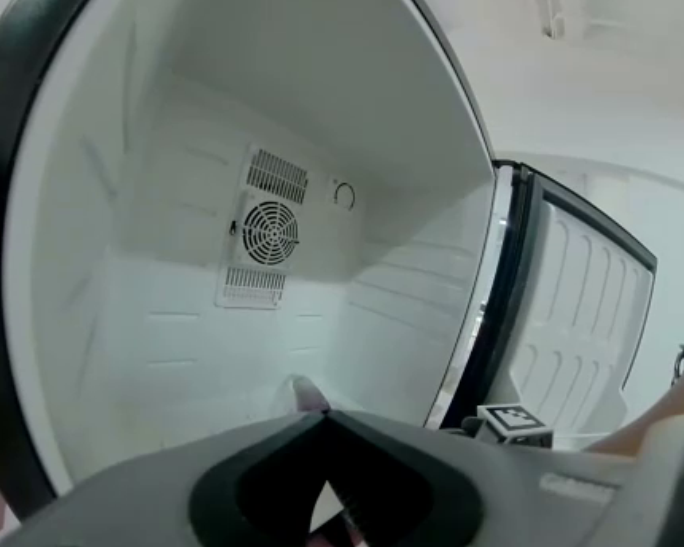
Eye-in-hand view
<question>Estimate the distance from the camera to the fan vent at (266, 232). In m, please.</question>
<answer>~0.298 m</answer>
<question>How far from the camera would you say the spot at (199, 86) is, in m?</question>
<answer>~0.187 m</answer>
<question>distance from the fan vent at (266, 232) to the spot at (145, 333), in m?</question>
<answer>~0.189 m</answer>
<question>So how far is the spot at (468, 139) from the spot at (420, 323), in m?</question>
<answer>~0.249 m</answer>
<question>The spot at (358, 151) or the spot at (145, 333), farther from camera?</question>
<answer>The spot at (358, 151)</answer>
<question>The spot at (301, 91) is how far from the camera, in m?</question>
<answer>~0.202 m</answer>
